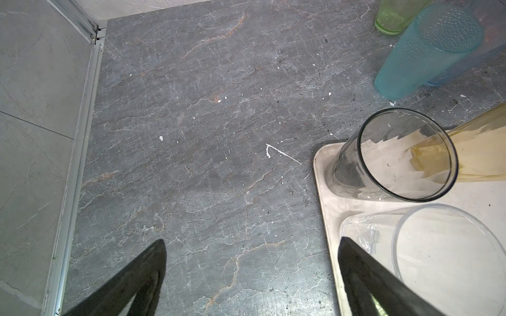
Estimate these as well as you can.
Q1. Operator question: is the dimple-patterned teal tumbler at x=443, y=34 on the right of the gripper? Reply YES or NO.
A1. YES

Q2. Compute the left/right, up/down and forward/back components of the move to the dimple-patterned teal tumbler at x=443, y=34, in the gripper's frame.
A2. right by 25.1 cm, up by 10.9 cm and forward by 20.3 cm

